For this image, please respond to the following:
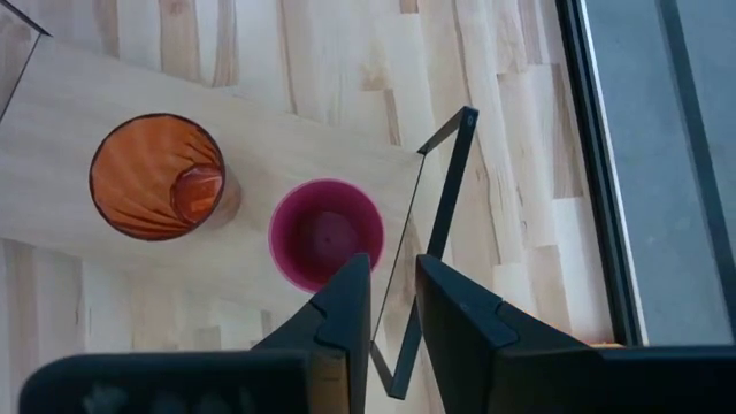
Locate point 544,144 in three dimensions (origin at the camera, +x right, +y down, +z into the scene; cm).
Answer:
(22.1, -8.0, 46.5)

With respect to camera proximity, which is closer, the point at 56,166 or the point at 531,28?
the point at 56,166

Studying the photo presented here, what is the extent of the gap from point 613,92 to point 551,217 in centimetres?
144.5

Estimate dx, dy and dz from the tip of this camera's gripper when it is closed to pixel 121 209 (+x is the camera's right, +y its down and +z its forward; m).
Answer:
(-0.185, -0.017, 0.154)

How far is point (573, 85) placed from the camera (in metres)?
0.47

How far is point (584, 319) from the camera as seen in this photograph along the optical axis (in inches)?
17.55

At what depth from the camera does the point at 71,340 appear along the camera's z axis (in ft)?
1.25

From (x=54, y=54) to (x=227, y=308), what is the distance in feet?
1.01

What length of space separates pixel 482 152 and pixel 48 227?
1.521ft

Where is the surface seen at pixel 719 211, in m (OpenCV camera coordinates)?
(1.490, 0.013, 1.565)

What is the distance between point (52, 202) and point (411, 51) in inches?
16.36

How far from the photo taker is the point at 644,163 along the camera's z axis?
1.54 m

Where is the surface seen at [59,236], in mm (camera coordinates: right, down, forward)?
(-294, 27, 353)

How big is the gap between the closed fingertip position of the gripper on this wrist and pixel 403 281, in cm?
32.7

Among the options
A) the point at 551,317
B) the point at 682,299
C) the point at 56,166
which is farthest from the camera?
the point at 682,299

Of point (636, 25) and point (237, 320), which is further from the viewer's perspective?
point (636, 25)

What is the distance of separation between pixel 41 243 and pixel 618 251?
0.62 meters

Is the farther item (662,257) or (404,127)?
(662,257)

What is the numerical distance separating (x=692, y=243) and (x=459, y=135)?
1.83 metres

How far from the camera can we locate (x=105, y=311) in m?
0.39

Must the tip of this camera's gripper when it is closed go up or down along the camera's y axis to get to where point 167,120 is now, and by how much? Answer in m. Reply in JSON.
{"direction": "up", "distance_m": 0.080}

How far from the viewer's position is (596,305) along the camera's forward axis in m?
0.45

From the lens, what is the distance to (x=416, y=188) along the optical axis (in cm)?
44.1

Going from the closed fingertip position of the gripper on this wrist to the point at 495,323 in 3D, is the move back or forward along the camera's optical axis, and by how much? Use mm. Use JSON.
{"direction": "back", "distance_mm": 42}

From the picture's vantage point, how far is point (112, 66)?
376 mm

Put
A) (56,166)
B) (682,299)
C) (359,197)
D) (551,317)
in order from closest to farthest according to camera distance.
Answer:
(359,197), (56,166), (551,317), (682,299)

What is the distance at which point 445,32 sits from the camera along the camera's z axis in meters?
0.47
